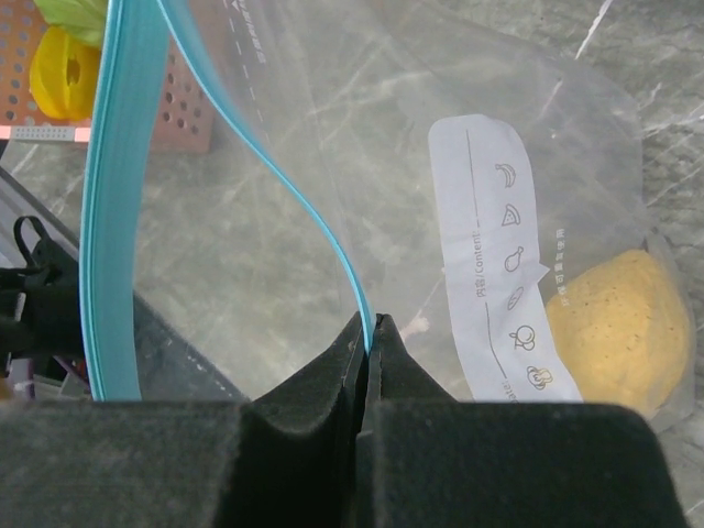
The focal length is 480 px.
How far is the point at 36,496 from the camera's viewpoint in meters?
0.031

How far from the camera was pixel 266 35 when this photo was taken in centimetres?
40.7

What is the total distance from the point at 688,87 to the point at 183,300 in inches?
15.90

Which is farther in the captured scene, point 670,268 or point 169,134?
point 169,134

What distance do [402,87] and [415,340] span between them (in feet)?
0.602

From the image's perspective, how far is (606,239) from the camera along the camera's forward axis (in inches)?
11.14

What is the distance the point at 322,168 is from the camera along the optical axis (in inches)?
14.67

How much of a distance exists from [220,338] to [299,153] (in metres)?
0.165

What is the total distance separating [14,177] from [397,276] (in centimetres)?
46.4

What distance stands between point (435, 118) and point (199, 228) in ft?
0.728

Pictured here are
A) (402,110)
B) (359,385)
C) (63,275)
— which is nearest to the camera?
(359,385)

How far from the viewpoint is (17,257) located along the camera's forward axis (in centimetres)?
52.9

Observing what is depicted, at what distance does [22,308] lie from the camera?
0.399m

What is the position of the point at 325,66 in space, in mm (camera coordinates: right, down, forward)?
(-21, -156, 379)

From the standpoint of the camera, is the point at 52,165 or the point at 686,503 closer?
the point at 686,503

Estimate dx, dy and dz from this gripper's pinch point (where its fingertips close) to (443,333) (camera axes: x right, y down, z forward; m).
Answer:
(0.056, 0.029, 0.170)

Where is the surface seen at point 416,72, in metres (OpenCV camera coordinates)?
(0.047, -0.140, 0.344)

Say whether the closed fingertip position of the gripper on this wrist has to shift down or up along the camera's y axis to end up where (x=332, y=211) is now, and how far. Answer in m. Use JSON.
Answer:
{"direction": "up", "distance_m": 0.058}

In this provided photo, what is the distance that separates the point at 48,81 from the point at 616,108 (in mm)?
471

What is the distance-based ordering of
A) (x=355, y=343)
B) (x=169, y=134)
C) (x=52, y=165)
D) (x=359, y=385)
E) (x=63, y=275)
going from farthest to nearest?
(x=52, y=165) → (x=63, y=275) → (x=169, y=134) → (x=355, y=343) → (x=359, y=385)

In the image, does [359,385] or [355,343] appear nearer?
[359,385]

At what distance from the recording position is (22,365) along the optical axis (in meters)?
0.436

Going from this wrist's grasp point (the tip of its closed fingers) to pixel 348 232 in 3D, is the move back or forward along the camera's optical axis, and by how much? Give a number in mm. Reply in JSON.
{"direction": "forward", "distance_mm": 209}

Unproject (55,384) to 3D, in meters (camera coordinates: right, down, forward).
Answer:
(-0.275, 0.112, 0.466)

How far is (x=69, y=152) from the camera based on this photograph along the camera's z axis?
1.675 feet

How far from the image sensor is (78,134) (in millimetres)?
374

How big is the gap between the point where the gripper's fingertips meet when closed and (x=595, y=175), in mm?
211
